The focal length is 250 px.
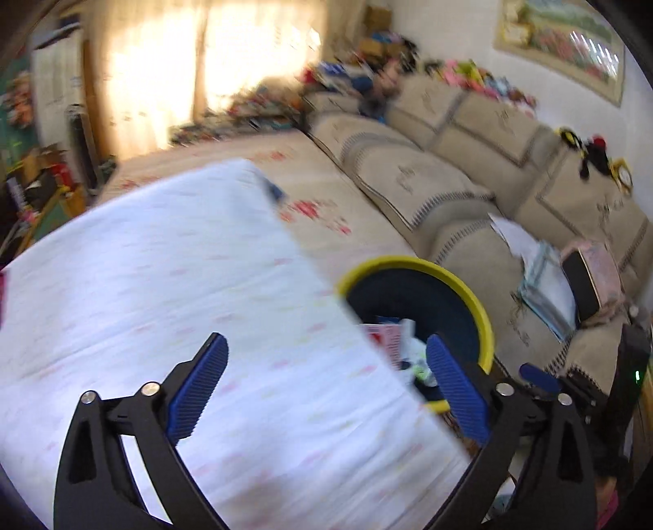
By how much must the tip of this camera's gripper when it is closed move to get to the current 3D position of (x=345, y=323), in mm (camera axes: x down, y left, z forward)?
(17, -21, 106)

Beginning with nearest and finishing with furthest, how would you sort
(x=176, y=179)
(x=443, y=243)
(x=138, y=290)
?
(x=138, y=290) → (x=176, y=179) → (x=443, y=243)

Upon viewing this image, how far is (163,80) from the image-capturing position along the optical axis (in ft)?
5.117

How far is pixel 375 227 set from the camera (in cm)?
120.4

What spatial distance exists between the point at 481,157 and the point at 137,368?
5.340 feet

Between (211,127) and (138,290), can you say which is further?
(211,127)

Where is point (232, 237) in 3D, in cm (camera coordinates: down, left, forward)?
(-3.9, 11.4, 29.6)

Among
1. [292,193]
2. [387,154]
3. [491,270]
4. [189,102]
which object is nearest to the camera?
[491,270]

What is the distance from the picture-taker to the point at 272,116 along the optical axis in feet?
6.800

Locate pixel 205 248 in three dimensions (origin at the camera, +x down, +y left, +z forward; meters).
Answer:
(-0.024, 0.143, 0.279)

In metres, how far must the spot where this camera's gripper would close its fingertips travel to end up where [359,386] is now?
0.097

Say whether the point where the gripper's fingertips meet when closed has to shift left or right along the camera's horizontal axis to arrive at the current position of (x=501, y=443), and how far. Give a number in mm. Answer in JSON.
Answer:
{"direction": "right", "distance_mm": 46}

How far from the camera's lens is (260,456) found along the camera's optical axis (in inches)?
5.77

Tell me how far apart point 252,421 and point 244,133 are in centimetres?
241.4

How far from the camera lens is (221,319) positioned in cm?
22.2

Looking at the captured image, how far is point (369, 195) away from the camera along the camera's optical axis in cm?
134.1

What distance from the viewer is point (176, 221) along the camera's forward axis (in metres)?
0.301

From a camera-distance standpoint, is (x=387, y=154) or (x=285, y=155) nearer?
(x=387, y=154)

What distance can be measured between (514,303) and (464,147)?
3.527ft

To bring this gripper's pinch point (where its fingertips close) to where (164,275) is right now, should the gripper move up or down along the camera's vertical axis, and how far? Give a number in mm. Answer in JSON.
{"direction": "up", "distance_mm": 27}

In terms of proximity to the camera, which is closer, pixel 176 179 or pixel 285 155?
pixel 176 179

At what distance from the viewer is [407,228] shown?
108.0 centimetres

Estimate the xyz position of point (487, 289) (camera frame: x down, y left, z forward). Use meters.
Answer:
(0.070, -0.547, 0.714)

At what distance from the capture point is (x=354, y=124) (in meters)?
1.501

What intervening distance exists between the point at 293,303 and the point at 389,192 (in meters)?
1.027

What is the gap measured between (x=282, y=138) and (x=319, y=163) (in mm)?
609

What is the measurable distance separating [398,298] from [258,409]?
0.959 ft
